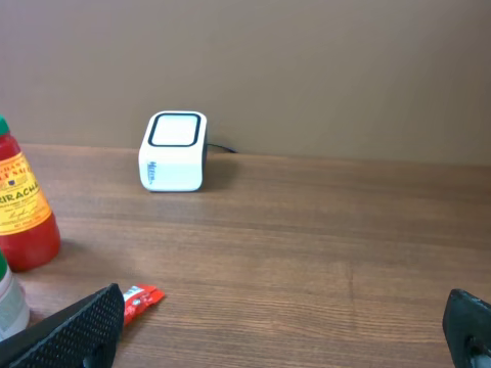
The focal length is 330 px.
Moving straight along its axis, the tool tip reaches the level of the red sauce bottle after 0.196 m.
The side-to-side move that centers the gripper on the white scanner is 0.163 m to the left.
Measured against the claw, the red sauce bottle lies left.
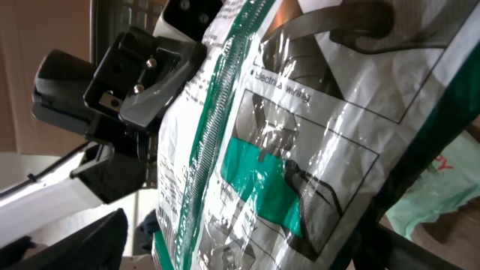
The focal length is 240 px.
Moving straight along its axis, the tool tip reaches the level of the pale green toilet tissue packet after 0.059 m.
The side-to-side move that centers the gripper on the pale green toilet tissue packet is 0.137 m to the right.
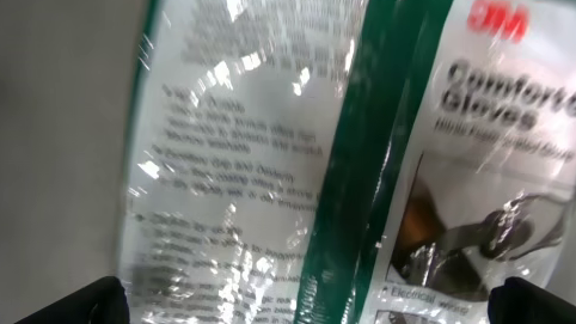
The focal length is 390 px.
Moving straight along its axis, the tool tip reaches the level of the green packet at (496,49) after 0.046 m.
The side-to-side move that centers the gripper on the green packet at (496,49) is 0.054 m to the right.
